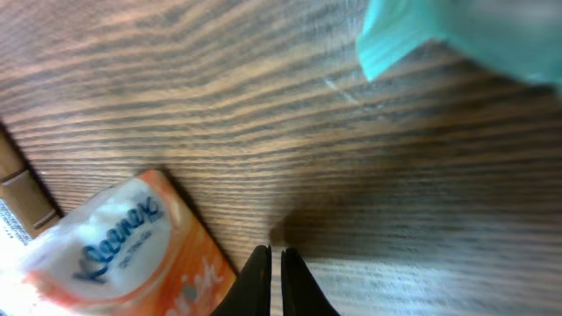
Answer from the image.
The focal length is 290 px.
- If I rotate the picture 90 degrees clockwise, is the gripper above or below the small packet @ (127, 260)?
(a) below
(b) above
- a
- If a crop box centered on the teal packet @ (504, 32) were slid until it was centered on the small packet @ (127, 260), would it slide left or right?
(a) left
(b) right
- a
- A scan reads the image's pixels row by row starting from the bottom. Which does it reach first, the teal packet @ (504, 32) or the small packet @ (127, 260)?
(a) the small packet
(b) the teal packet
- a
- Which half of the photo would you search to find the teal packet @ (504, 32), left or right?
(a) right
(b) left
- a
